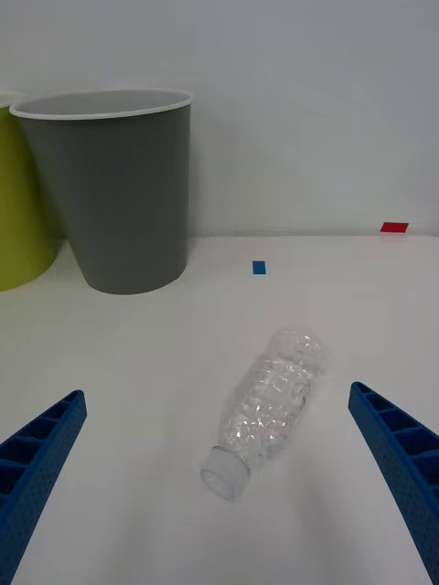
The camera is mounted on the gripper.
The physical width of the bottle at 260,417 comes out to 61 millimeters.
